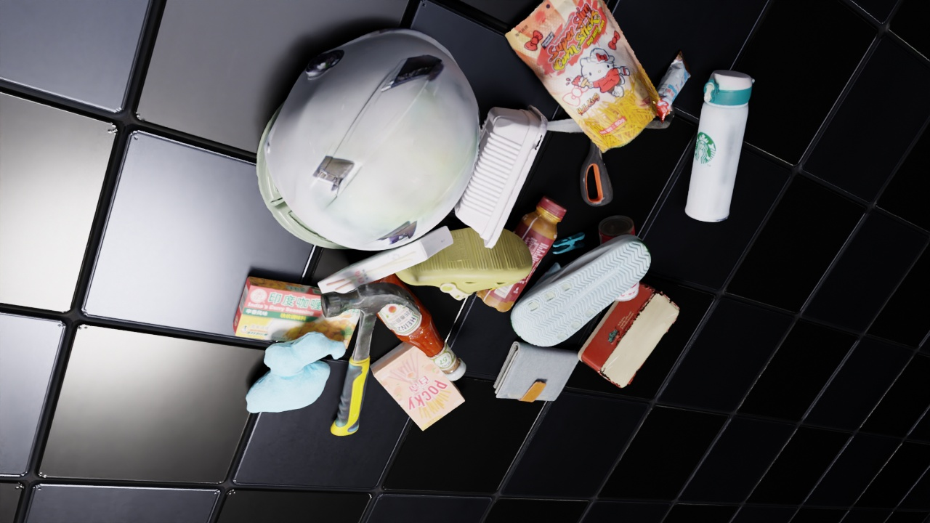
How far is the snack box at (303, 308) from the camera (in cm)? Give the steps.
Edges: (237, 305), (357, 323)
True span across the line of sight: about 16.0 cm
Apparent span = sqrt((357 - 237)^2 + (323 - 305)^2) = 121 px
Focal length: about 670 px
Distance from the camera = focal length * true span / apparent span = 670 * 16.0 / 121 = 88.6 cm
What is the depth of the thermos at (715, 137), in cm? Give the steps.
Edges: (731, 70), (706, 222)
True span across the line of sight: about 23.2 cm
Apparent span = sqrt((731 - 706)^2 + (222 - 70)^2) = 154 px
Distance from the camera = focal length * true span / apparent span = 670 * 23.2 / 154 = 100.9 cm
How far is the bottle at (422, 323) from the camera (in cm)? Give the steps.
Edges: (376, 282), (462, 376)
True span across the line of sight: about 17.9 cm
Apparent span = sqrt((462 - 376)^2 + (376 - 282)^2) = 127 px
Distance from the camera = focal length * true span / apparent span = 670 * 17.9 / 127 = 94.4 cm
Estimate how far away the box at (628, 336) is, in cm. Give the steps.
Edges: (661, 293), (601, 376)
True span across the line of sight: about 17.1 cm
Apparent span = sqrt((661 - 601)^2 + (376 - 293)^2) = 102 px
Distance from the camera = focal length * true span / apparent span = 670 * 17.1 / 102 = 112.3 cm
